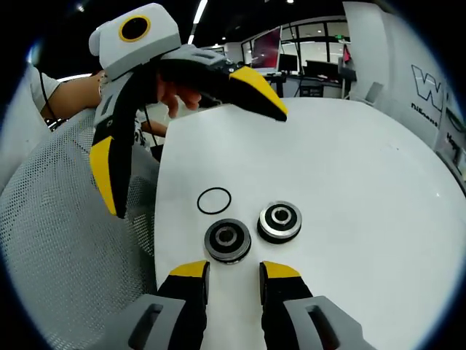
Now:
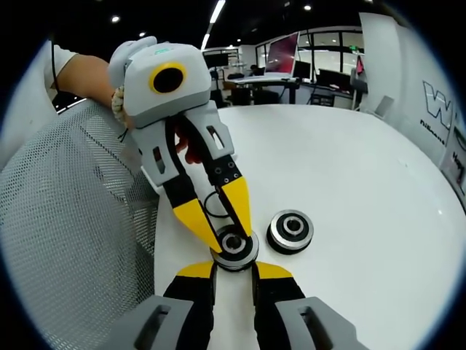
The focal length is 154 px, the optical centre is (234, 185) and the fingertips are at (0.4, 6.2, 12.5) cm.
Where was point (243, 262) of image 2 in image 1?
[236, 253]
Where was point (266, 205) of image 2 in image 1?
[253, 199]
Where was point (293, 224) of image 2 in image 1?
[280, 214]
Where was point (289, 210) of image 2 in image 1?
[277, 201]
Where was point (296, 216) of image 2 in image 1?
[284, 207]
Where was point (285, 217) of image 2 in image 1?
[273, 208]
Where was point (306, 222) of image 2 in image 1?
[294, 212]
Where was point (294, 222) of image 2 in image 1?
[282, 213]
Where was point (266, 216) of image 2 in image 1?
[255, 208]
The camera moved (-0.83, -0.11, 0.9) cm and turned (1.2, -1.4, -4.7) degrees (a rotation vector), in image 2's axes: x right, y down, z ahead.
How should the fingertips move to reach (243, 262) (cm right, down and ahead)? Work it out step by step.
In image 1: (236, 253)
Lens distortion: small
With the camera's turn undone = (236, 253) rotated by (-1.2, 1.4, 4.7) degrees = (234, 257)
Shift in x = 234 - 243 = -9 px, too small to triangulate
Depth by eye ~ 11.1 cm
Right of the camera ~ 0.6 cm
Down from the camera ~ 6.1 cm
From the fingertips = (right, down, depth) - fingertips = (0.6, 6.1, 11.1) - (0.4, 6.2, 12.5) = (0.2, -0.1, -1.4) cm
Between the fingers? yes
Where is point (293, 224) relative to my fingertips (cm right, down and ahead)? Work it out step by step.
In image 1: (280, 214)
Lens distortion: too large to triangulate
Depth by eye ~ 13.2 cm
Right of the camera ~ 5.4 cm
Down from the camera ~ 3.6 cm
From the fingertips = (right, down, depth) - fingertips = (5.4, 3.6, 13.2) - (0.4, 6.2, 12.5) = (5.0, -2.6, 0.7) cm
Between the fingers? no
